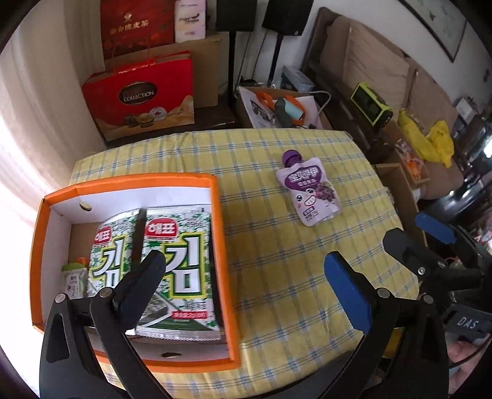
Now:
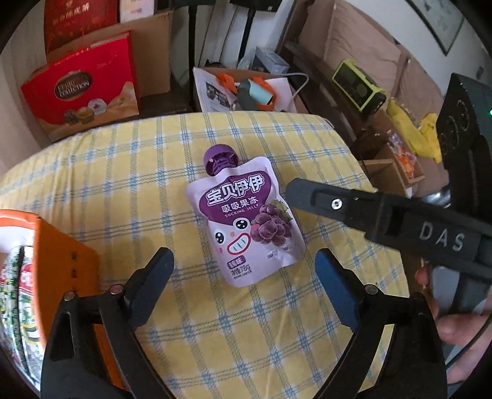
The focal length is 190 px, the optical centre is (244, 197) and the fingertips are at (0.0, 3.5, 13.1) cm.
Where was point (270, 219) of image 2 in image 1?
[324, 189]
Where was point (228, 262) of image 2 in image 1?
[304, 210]
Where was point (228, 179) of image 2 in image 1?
[299, 169]
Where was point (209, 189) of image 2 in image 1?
[289, 174]
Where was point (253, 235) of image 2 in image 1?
[317, 196]
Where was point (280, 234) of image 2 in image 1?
[329, 197]
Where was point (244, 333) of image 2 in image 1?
[312, 257]
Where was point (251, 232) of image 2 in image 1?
[316, 194]
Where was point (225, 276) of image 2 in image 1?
[302, 220]
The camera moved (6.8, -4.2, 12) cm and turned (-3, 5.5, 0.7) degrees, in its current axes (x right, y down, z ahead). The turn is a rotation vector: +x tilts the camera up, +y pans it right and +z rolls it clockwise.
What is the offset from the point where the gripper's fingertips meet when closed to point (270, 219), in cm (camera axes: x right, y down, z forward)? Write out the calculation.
Match in image 1: (324, 189)
Lens distortion: small
With the camera's turn undone = (324, 189) rotated by (3, -5.5, -0.7) degrees = (303, 179)
Shift in y = 179 − 219 = -40 px
Pixels from centre = 179 − 197 = -18 px
Depth = (focal length × move down − pixels from centre × move ahead) / shift = (190 × (-4.2) − (-18) × 12) / (-40) = (-798 − (-216)) / (-40) = -582 / (-40) = 14.6 cm
Right of the camera = (x − centre x) × depth / focal length = (270 − 244) × 14.6 / 190 = 2.0 cm
Down from the camera = (y − centre y) × depth / focal length = (219 − 197) × 14.6 / 190 = 1.7 cm
Offset = (right, down, depth) − fingertips = (2.0, 1.7, 14.6) − (0.0, 3.5, 13.1) = (2.0, -1.8, 1.5) cm
Between the fingers? no
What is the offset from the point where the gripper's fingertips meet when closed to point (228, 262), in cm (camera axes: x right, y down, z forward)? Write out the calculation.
Match in image 1: (304, 210)
Lens distortion: small
With the camera's turn undone = (304, 210) rotated by (3, -5.5, -0.7) degrees = (284, 199)
Shift in y = 199 − 262 = -63 px
Pixels from centre = 199 − 197 = 2 px
Depth = (focal length × move down − pixels from centre × move ahead) / shift = (190 × (-4.2) − 2 × 12) / (-63) = (-798 − 24) / (-63) = -822 / (-63) = 13.0 cm
Right of the camera ≈ -1.2 cm
Down from the camera ≈ 4.6 cm
Offset = (right, down, depth) − fingertips = (-1.2, 4.6, 13.0) − (0.0, 3.5, 13.1) = (-1.2, 1.1, -0.1) cm
Between the fingers? maybe
